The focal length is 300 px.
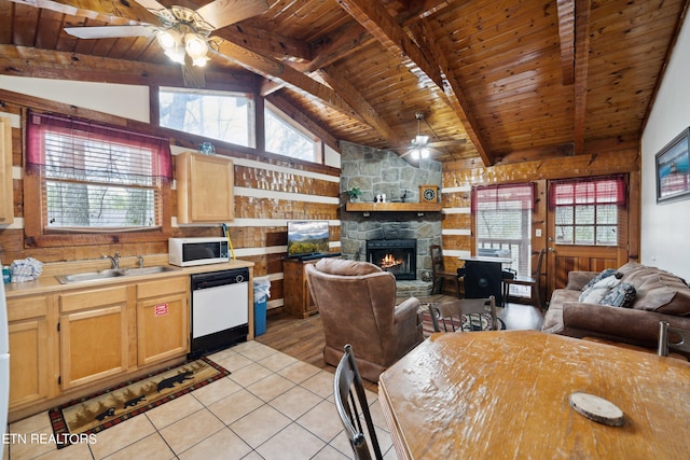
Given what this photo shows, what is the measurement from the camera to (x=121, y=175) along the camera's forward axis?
311 centimetres

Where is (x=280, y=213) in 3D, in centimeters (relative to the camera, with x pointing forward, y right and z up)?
(467, -101, 25)

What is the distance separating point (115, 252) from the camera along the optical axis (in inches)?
120

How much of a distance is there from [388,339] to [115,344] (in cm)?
236

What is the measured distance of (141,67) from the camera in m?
3.23

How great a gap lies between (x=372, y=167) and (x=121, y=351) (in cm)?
468

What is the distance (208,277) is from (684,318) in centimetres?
387

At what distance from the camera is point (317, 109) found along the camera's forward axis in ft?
16.2

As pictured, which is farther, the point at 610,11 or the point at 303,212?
the point at 303,212

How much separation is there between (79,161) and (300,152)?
2925mm

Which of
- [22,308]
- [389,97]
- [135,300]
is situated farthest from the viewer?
[389,97]

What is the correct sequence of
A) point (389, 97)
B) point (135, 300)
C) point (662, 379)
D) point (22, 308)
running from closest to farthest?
1. point (662, 379)
2. point (22, 308)
3. point (135, 300)
4. point (389, 97)

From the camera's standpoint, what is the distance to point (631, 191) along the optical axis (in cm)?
441

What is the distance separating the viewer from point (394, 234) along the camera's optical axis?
5914 mm

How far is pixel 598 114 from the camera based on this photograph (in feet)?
13.8

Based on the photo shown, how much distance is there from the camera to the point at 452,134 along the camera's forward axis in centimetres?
516

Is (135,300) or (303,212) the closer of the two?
(135,300)

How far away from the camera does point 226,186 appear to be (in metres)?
3.66

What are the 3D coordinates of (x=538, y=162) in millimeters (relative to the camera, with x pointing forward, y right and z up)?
(5121, 3333, 1170)

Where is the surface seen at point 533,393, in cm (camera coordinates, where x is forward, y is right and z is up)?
(105, 66, -58)

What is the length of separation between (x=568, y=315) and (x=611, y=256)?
11.0ft

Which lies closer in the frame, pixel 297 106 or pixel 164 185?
pixel 164 185

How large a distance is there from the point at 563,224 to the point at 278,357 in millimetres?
4926
